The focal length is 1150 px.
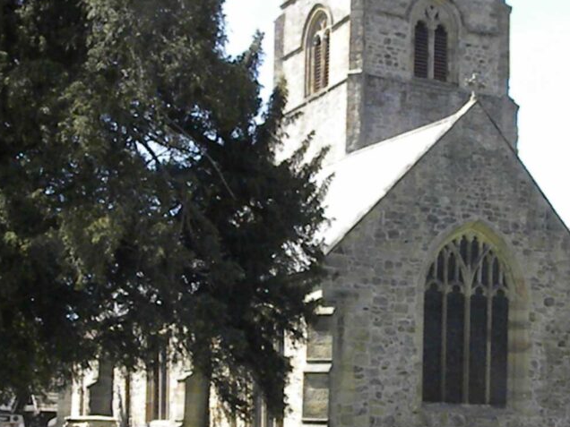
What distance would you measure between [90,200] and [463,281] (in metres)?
13.8

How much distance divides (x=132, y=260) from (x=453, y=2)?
27629mm

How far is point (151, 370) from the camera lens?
55.0 feet

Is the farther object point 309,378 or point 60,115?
point 309,378

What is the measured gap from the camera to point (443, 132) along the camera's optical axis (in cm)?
2624

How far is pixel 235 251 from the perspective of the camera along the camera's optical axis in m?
16.9

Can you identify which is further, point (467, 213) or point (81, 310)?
point (467, 213)

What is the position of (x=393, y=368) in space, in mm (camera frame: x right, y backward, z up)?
(2358, -24756, -3356)

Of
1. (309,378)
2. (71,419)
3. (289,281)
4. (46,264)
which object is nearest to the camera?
(46,264)

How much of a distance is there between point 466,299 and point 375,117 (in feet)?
42.7

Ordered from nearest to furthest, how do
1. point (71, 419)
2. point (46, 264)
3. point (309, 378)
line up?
point (46, 264) → point (309, 378) → point (71, 419)

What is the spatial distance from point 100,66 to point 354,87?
78.2 feet

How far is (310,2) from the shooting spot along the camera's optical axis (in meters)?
42.1

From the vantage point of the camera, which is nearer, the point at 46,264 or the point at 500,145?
the point at 46,264

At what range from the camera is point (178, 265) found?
48.4 ft

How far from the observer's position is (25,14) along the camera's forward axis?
15.7 m

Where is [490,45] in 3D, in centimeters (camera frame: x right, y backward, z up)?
(735, -4109, 601)

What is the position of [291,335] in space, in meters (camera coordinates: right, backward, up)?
(0.11, -18.14, -1.93)

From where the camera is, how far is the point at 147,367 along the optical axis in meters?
16.6

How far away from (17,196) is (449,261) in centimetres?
1400

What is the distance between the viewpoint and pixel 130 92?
48.3ft

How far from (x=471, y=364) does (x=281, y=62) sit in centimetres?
2041

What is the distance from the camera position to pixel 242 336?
603 inches
